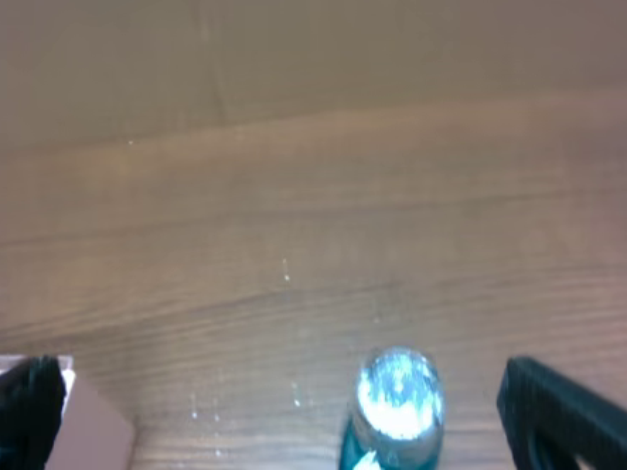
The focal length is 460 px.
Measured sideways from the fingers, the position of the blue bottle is 43 millimetres to the right.
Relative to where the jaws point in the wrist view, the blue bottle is 51 millimetres down.
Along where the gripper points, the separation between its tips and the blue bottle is 44 millimetres.
